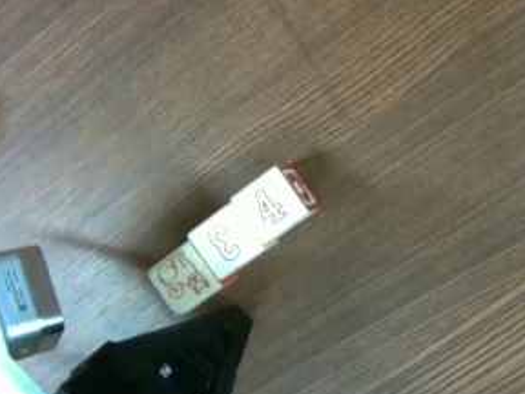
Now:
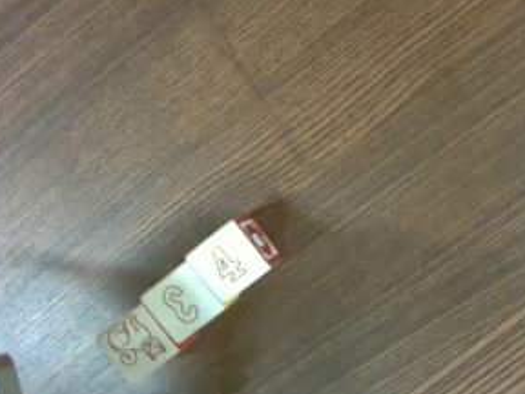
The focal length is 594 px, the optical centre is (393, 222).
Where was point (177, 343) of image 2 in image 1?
[220, 280]
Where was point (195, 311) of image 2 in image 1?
[237, 249]
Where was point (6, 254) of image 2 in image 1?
[68, 193]
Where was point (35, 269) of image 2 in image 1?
[93, 208]
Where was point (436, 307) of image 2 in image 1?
[463, 261]
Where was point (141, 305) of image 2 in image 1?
[188, 242]
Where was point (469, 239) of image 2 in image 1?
[498, 198]
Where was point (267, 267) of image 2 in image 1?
[305, 212]
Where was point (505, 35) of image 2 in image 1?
out of view
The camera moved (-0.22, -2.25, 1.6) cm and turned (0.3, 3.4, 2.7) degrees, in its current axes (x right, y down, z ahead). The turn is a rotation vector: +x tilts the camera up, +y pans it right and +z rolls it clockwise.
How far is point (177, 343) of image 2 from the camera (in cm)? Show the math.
Same point in image 1: (220, 280)
Lens distortion: small
With the camera's turn undone = (220, 280) rotated by (-0.3, -3.4, -2.7) degrees = (184, 293)
Disparity in y = 293 - 343 = -50 px
Pixels from centre = 293 - 222 = 71 px
Depth = (focal length · move down - pixels from centre · move ahead) / disparity = (594 · (-2.25) - 71 · 1.6) / (-50) = (-1336.5 - 113.6) / (-50) = -1450.1 / (-50) = 29.0 cm
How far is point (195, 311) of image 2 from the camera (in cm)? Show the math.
Same point in image 1: (237, 249)
Lens distortion: small
With the camera's turn undone = (237, 249) rotated by (-0.3, -3.4, -2.7) degrees = (200, 261)
Disparity in y = 261 - 311 = -50 px
Pixels from centre = 261 - 222 = 39 px
Depth = (focal length · move down - pixels from centre · move ahead) / disparity = (594 · (-2.25) - 39 · 1.6) / (-50) = (-1336.5 - 62.4) / (-50) = -1398.9 / (-50) = 28.0 cm
